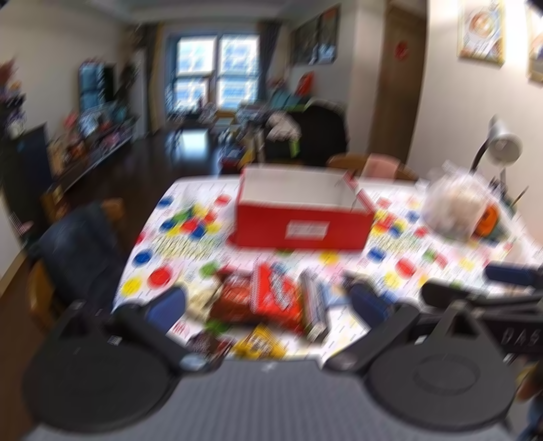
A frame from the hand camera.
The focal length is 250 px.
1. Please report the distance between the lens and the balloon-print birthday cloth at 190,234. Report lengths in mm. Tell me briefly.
Around 555 mm.
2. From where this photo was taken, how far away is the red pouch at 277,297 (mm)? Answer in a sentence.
Its depth is about 352 mm.
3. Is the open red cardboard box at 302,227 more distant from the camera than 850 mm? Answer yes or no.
No.
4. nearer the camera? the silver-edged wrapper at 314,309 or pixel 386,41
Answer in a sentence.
It's the silver-edged wrapper at 314,309.
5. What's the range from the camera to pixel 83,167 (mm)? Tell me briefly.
Somewhere near 2303 mm.
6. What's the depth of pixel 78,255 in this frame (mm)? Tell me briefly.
Roughly 482 mm.
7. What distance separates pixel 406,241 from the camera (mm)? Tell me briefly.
Maybe 586 mm.
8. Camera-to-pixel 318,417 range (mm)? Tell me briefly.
Depth: 41 mm.
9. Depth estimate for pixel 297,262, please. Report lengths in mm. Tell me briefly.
Depth: 500 mm.
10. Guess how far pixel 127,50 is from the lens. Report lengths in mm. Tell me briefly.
Estimated at 3369 mm.
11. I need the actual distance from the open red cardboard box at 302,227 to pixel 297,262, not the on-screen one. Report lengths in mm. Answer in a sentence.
It's about 69 mm.
